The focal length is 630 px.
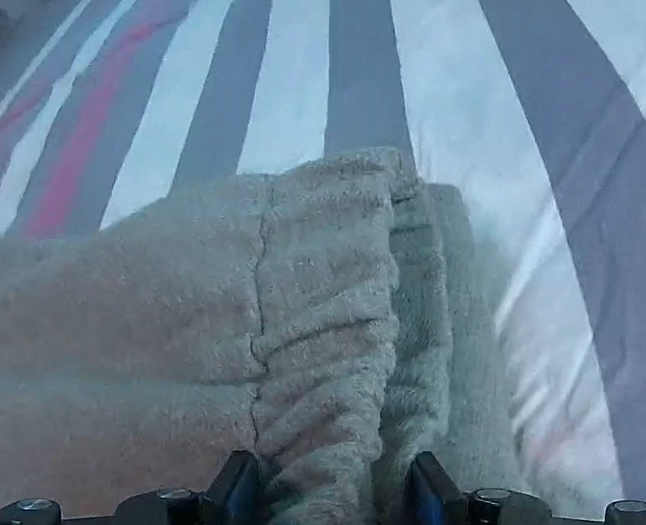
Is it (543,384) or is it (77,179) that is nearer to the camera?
(543,384)

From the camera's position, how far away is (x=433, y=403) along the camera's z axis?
0.485 ft

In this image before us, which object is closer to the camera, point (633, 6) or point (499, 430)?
point (499, 430)

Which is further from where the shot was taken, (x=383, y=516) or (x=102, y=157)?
(x=102, y=157)

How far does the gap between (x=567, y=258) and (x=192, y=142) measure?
0.27 metres

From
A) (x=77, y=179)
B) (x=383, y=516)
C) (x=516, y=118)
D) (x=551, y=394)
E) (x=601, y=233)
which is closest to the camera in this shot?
(x=383, y=516)

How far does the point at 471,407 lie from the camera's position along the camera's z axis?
0.16 meters

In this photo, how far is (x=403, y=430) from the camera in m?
0.14

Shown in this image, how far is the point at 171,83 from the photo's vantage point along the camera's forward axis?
501mm

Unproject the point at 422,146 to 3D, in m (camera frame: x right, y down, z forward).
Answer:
(0.046, -0.054, 0.289)

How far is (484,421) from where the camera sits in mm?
161

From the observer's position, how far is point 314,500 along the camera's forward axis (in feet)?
0.42

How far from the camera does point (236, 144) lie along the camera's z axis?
37.5 cm

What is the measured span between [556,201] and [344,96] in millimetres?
161

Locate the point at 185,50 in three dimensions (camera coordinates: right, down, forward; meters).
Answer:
(-0.122, -0.191, 0.539)

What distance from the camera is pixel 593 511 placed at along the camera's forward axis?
0.15 m

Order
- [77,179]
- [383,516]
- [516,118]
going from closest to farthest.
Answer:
[383,516], [516,118], [77,179]

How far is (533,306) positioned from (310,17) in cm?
33.1

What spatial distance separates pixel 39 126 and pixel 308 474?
618 millimetres

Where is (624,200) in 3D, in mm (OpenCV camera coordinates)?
(110, -24, 215)

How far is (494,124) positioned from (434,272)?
13.1 centimetres

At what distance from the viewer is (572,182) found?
23.2 centimetres

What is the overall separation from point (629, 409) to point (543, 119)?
143 millimetres
